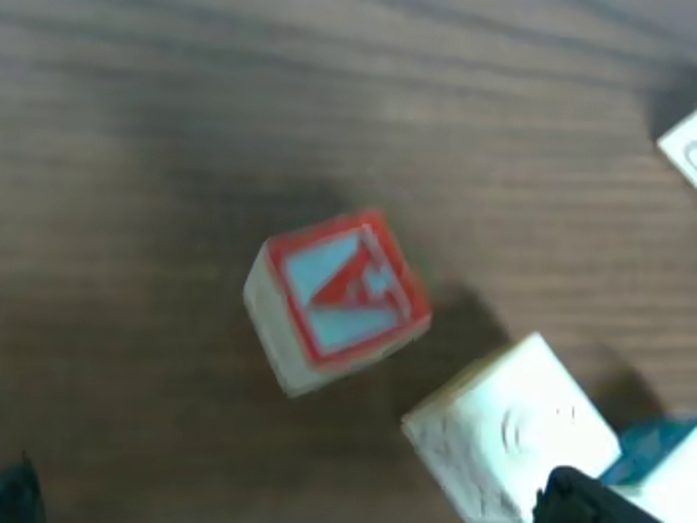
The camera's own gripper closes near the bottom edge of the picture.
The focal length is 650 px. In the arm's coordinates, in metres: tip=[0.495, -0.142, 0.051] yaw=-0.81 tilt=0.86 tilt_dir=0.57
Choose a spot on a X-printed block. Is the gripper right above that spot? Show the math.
X-printed block: at (690, 476)
Where the gripper would land: (233, 510)
Error right in the image: about 0.097 m
Error up in the image: about 0.007 m
Image right, in the arm's axes = (cos(yaw), sin(yaw)) = (cos(-0.81), sin(-0.81)) = (0.689, -0.724)
Image up, in the arm's axes = (-sin(yaw), cos(yaw)) = (0.724, 0.689)
Move = error right * image right + error up * image up = 0.097 * (0.689, -0.724) + 0.007 * (0.724, 0.689) = (0.072, -0.065) m
New position = tip + move = (0.495, -0.142) + (0.072, -0.065) = (0.567, -0.207) m
Distance to move = sqrt(0.072^2 + (-0.065)^2) = 0.097 m
Lined up (within 0.02 m)? 0.097 >= 0.02, so no
